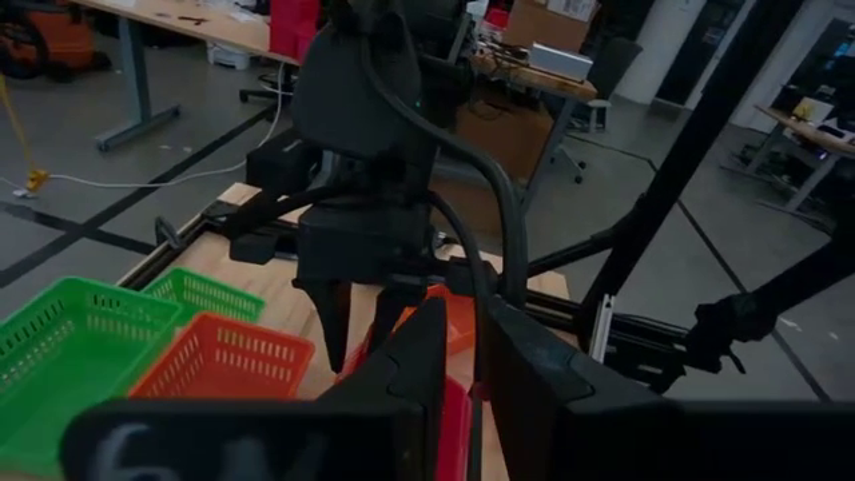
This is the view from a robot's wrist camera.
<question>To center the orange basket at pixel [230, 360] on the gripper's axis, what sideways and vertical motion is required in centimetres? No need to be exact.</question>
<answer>20 centimetres left, then 19 centimetres down</answer>
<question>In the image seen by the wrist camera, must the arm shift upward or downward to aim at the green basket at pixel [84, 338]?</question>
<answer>Down</answer>
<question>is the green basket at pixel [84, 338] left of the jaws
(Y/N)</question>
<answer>Y</answer>
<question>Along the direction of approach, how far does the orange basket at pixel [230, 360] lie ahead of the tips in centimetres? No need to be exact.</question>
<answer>~25 centimetres</answer>
